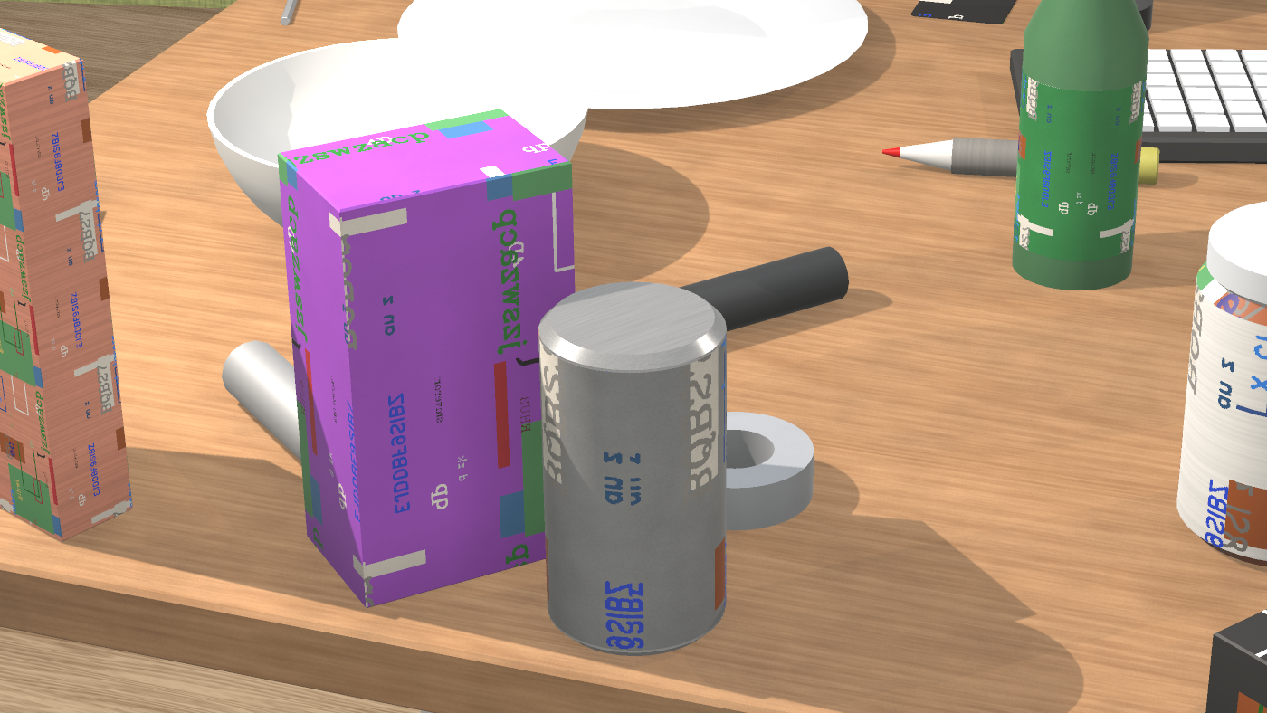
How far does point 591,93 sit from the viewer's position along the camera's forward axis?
145.8 centimetres

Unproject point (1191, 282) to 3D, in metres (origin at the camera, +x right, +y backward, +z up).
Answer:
(0.257, -1.263, 0.034)

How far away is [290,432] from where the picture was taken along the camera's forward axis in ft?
3.639

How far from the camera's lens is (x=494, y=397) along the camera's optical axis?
1.009 m

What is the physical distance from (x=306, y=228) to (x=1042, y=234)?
0.405m

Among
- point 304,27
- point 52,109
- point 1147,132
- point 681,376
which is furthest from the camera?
point 304,27

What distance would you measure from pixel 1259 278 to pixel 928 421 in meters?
0.196

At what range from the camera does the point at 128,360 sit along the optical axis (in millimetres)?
1207

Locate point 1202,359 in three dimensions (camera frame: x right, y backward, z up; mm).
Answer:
(212, -1022, -1)

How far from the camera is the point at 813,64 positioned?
1.481 meters

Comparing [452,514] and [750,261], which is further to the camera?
[750,261]

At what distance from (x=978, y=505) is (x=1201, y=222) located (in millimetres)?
303

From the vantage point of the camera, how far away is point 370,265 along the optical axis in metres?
0.962

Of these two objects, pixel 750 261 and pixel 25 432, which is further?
pixel 750 261

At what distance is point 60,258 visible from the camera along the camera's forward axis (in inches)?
40.29

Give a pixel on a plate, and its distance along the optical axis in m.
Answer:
(659, 42), 1.543 m

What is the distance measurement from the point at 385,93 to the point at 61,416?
381mm

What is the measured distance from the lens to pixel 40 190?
1.007m
